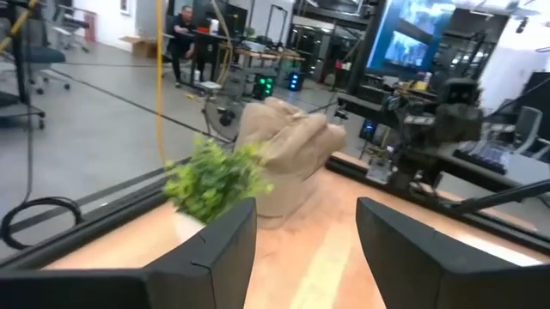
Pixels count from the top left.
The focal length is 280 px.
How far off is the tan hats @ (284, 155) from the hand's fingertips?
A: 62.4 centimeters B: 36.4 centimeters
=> B
